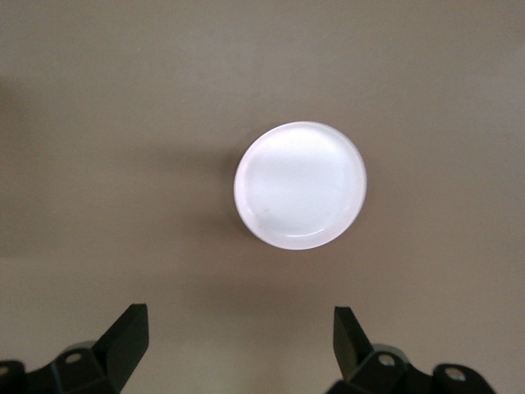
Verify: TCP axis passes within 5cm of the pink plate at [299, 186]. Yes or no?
No.
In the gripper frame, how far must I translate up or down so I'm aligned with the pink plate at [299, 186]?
Up 4.2cm.
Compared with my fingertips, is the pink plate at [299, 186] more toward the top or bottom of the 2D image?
Top.
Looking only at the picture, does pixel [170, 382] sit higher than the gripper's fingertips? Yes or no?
No.
